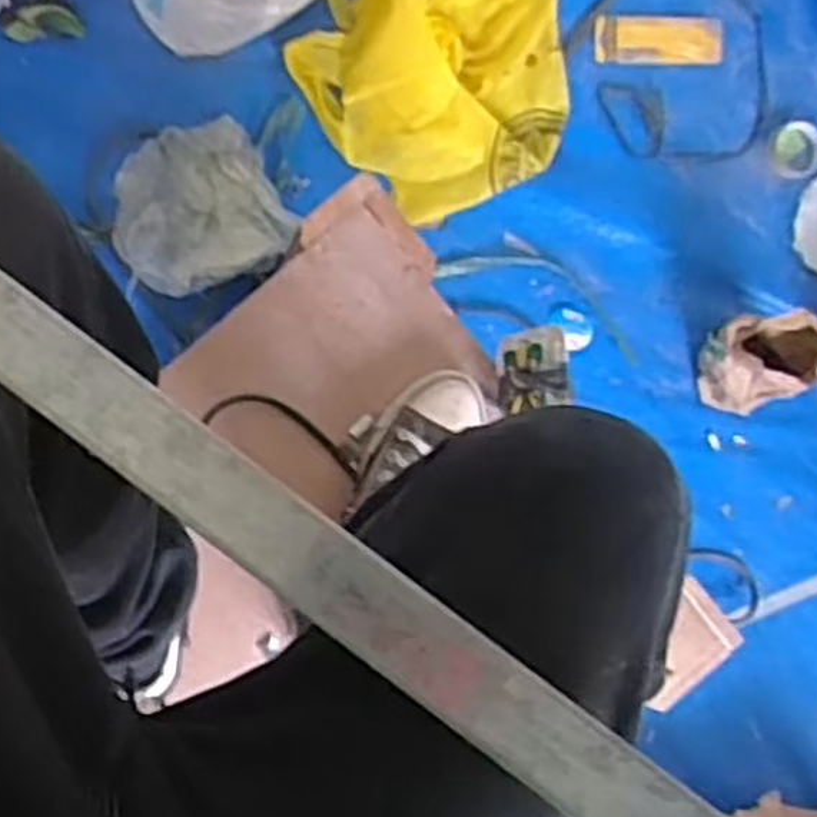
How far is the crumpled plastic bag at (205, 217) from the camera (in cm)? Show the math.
Endpoints: (159, 130), (242, 276)
Real span ≈ 24.4 cm
Apparent span = √((242 − 159)² + (276 − 130)²) = 168 px
Focal length ≈ 1040 px
Distance = focal length × real span ÷ apparent span = 1040 × 24.4 ÷ 168 = 151.0 cm
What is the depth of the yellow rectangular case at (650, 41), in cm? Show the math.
Endpoints: (593, 40), (723, 40)
Real span ≈ 20.0 cm
Apparent span = 723 − 593 = 130 px
Distance = focal length × real span ÷ apparent span = 1040 × 20.0 ÷ 130 = 160.0 cm
